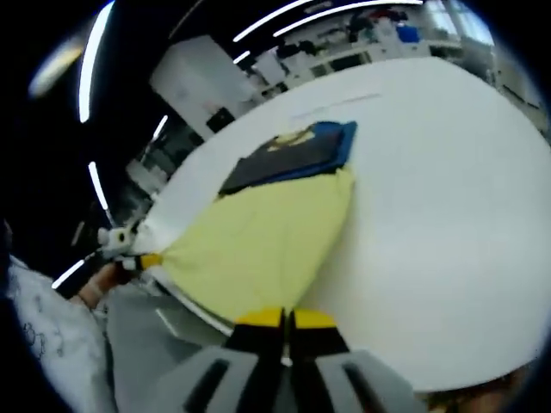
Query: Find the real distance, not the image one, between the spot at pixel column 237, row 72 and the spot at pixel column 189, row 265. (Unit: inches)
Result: 141.1in.
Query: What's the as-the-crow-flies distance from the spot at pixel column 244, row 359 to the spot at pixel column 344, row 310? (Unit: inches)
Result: 4.8in.
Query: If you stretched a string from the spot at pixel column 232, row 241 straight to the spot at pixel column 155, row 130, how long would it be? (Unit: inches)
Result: 227.5in.
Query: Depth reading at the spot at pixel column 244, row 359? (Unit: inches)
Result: 2.2in.
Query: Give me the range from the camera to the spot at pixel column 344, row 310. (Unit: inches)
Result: 5.9in.
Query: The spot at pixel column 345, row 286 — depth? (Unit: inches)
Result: 6.4in.
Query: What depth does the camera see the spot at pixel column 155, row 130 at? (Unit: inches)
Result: 148.3in.
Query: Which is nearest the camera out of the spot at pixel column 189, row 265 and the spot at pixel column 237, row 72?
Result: The spot at pixel column 189, row 265.
